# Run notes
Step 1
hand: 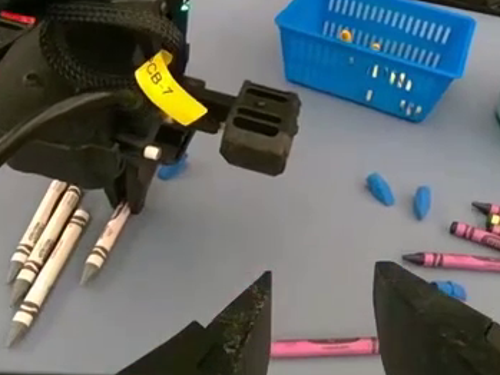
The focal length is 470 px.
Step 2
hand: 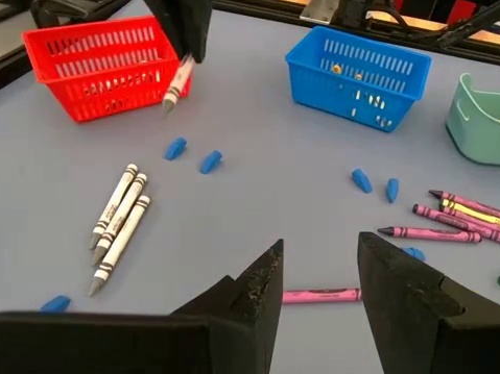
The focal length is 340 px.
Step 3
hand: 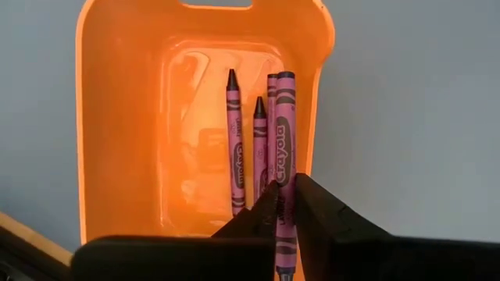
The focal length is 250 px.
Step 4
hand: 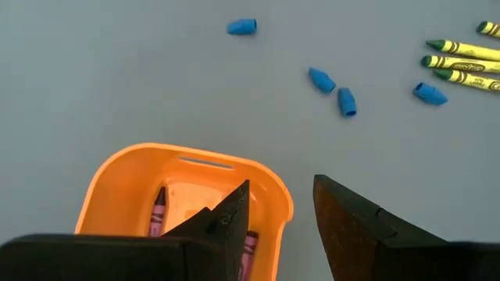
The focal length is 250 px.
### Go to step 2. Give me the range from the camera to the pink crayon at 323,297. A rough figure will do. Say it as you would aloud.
Two hundred thirty-six millimetres

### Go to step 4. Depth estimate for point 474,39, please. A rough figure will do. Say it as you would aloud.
Two hundred nineteen millimetres

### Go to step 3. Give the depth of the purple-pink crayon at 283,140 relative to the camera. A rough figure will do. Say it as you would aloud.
Ninety-eight millimetres

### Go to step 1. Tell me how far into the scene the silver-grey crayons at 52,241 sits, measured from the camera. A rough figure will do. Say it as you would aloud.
Two hundred seventy-two millimetres

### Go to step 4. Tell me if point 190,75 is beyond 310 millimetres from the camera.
No

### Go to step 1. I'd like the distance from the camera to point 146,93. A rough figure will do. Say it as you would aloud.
One hundred eighty-three millimetres

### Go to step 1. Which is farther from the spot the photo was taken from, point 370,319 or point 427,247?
Point 427,247

